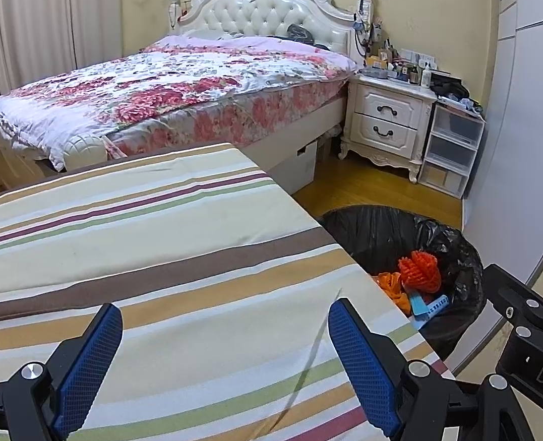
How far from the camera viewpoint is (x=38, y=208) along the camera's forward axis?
32.8 centimetres

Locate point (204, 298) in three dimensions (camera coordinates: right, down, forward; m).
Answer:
(-0.053, 0.063, 0.239)

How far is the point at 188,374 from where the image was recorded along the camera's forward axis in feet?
0.603

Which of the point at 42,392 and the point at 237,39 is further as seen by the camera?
the point at 237,39

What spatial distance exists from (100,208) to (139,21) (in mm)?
3360

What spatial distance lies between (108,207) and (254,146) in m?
0.824

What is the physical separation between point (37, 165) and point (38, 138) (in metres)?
0.128

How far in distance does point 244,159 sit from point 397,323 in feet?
1.037

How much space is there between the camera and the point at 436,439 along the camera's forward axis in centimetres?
4.9

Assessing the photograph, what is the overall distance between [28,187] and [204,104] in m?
0.564

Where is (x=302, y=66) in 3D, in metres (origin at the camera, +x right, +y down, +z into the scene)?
(0.170, -0.731, 1.351)

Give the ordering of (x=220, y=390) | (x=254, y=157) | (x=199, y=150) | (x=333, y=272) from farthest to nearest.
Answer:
(x=254, y=157)
(x=199, y=150)
(x=333, y=272)
(x=220, y=390)

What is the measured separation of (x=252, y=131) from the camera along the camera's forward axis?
41.70 inches

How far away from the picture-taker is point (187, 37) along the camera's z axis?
7.156ft

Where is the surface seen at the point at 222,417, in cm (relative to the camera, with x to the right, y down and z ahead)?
(-2.6, 12.2, 16.2)

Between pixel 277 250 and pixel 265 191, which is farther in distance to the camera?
pixel 265 191

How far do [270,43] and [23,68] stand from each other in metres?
2.143

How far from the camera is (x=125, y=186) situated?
1.237ft

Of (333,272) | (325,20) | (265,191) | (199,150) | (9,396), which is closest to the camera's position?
(9,396)

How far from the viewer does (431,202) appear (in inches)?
64.80

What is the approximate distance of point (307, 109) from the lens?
1.366 meters

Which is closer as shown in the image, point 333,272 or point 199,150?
point 333,272

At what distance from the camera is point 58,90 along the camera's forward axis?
0.968 metres
